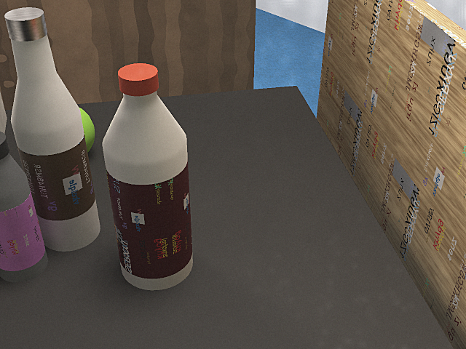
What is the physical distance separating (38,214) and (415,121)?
0.387 m

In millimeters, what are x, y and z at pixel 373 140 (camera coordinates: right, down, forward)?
(171, -41, 700)

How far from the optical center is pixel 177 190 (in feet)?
1.567

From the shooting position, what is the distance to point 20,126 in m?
0.492

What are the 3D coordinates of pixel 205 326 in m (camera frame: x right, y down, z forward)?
(-0.024, 0.131, 0.496)

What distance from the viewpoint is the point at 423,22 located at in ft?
1.814

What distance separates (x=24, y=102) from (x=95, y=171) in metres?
0.206

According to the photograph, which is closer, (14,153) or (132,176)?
(132,176)

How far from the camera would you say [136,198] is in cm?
46.7

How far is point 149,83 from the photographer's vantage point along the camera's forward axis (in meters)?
0.431

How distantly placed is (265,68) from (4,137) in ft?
8.778

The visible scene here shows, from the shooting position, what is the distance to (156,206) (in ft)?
1.551

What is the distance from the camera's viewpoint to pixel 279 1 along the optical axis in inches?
143.34

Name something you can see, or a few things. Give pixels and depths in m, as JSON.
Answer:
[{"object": "bottle", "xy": [148, 184], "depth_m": 0.459}]

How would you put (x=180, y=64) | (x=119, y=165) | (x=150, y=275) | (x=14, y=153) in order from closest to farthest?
(x=119, y=165) → (x=150, y=275) → (x=14, y=153) → (x=180, y=64)

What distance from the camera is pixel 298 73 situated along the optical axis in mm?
3023

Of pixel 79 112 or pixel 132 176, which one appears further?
pixel 79 112

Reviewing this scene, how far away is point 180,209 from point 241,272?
3.94 inches
